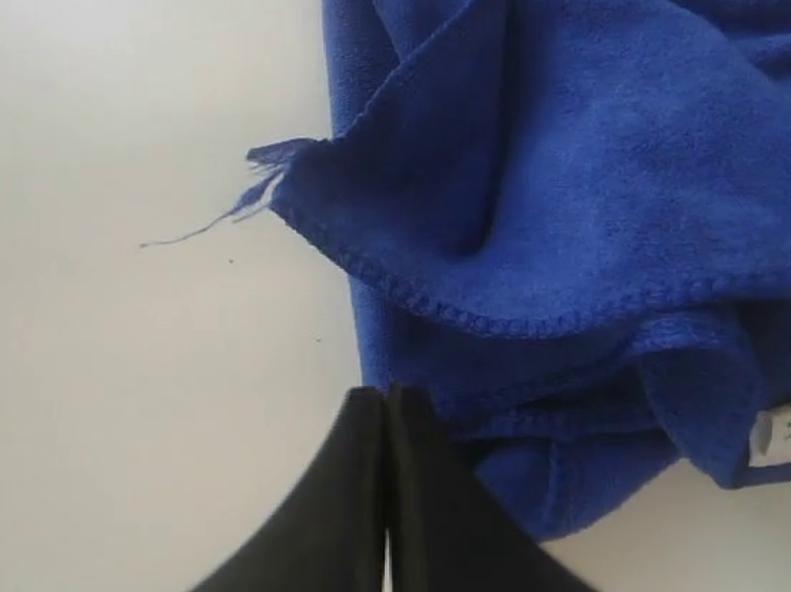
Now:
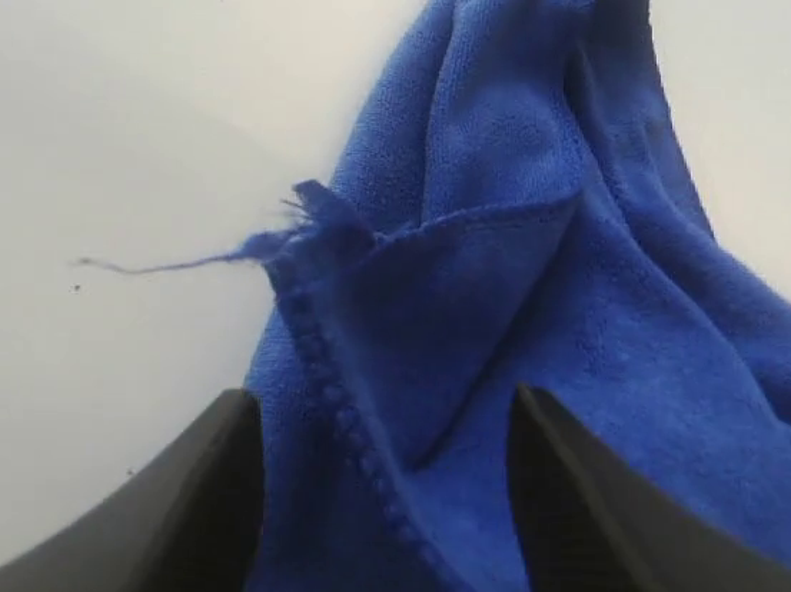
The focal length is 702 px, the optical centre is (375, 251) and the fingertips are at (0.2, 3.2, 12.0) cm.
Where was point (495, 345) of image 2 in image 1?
[495, 136]
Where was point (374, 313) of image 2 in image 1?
[369, 184]
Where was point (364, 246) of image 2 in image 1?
[329, 152]
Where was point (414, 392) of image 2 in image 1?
[439, 209]
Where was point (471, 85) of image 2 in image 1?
out of view
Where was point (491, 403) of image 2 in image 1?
[515, 175]
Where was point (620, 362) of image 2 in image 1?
[588, 89]
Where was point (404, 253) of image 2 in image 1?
[364, 135]
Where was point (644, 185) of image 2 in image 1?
out of view
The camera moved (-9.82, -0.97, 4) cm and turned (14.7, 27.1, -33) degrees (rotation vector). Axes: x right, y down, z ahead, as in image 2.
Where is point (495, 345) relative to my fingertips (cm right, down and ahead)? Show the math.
Same point in image 1: (495, 136)
Lens distortion: small
With the camera's turn undone = (495, 136) rotated by (-14.7, -27.1, 33) degrees = (165, 299)
Disparity in x = 165 − 495 = -330 px
Pixels from centre = 165 − 375 = -210 px
Depth = (focal length × move right − pixels from centre × move ahead) ÷ disparity = (702 × (-9.82) − (-210) × 4) ÷ (-330) = (-6893.64 − (-840)) ÷ (-330) = -6053.64 ÷ (-330) = 18.3 cm
Right of the camera = (x − centre x) × depth ÷ focal length = (495 − 375) × 18.3 ÷ 702 = 3.1 cm
Down from the camera = (y − centre y) × depth ÷ focal length = (345 − 251) × 18.3 ÷ 702 = 2.5 cm
Offset = (right, down, depth) − fingertips = (3.1, 2.5, 18.3) − (0.2, 3.2, 12.0) = (2.9, -0.7, 6.3) cm
Between the fingers? no
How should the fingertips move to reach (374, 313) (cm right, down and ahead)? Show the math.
Same point in image 1: (369, 184)
Lens distortion: small
With the camera's turn undone = (369, 184) rotated by (-14.7, -27.1, 33) degrees = (15, 266)
Disparity in x = 15 − 374 = -359 px
Pixels from centre = 15 − 375 = -360 px
Depth = (focal length × move right − pixels from centre × move ahead) ÷ disparity = (702 × (-9.82) − (-360) × 4) ÷ (-359) = (-6893.64 − (-1440)) ÷ (-359) = -5453.64 ÷ (-359) = 15.2 cm
Right of the camera = (x − centre x) × depth ÷ focal length = (374 − 375) × 15.2 ÷ 702 = 0.0 cm
Down from the camera = (y − centre y) × depth ÷ focal length = (313 − 251) × 15.2 ÷ 702 = 1.3 cm
Offset = (right, down, depth) − fingertips = (0.0, 1.3, 15.2) − (0.2, 3.2, 12.0) = (-0.2, -1.9, 3.2) cm
Between the fingers? no
